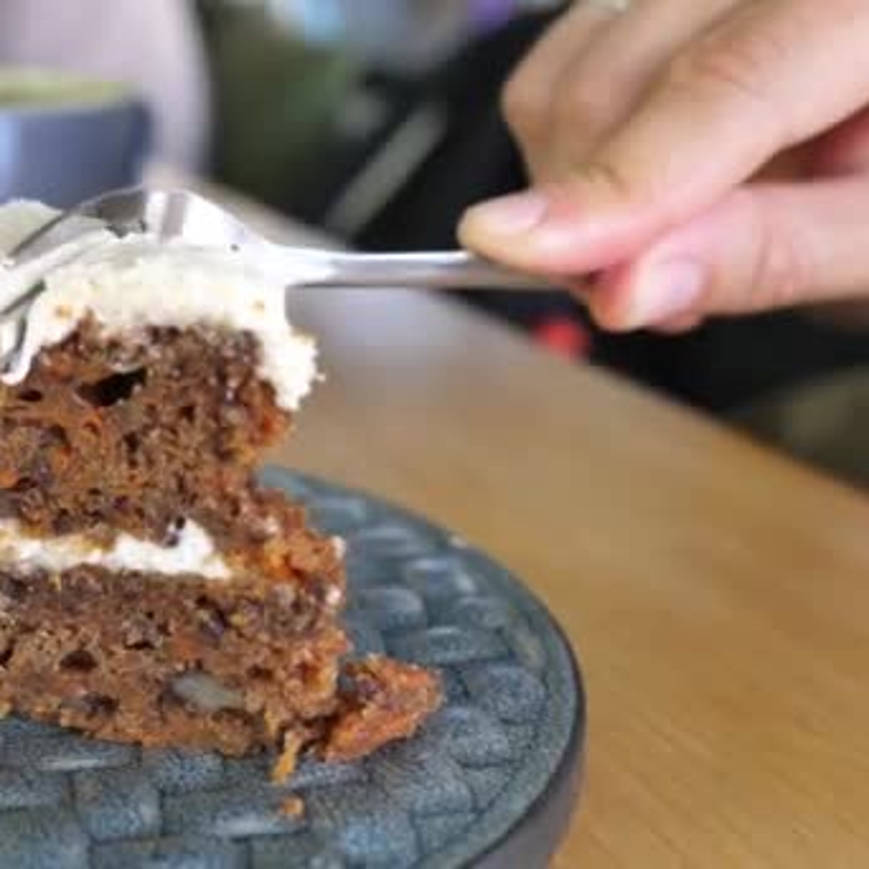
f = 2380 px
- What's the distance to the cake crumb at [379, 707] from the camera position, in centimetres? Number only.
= 31.3
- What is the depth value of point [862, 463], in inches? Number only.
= 18.9
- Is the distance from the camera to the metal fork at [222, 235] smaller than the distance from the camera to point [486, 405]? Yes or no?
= yes
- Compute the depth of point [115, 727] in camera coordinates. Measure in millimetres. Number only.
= 324
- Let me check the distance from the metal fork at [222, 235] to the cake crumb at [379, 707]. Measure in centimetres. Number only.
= 6.9
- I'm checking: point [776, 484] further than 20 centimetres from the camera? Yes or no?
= yes
